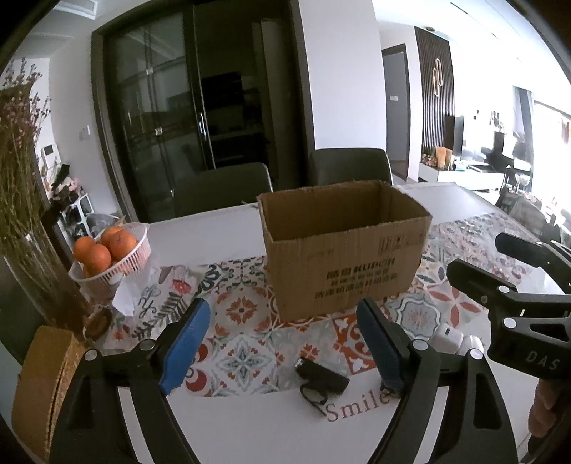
Which is nearer to the camera, would you say: the point at 304,266 or the point at 251,66?

the point at 304,266

Tell me the distance between the camera and the white charger @ 450,338.

20.2 cm

So how far is the point at 305,209 from the white charger @ 450,338?

30.8 cm

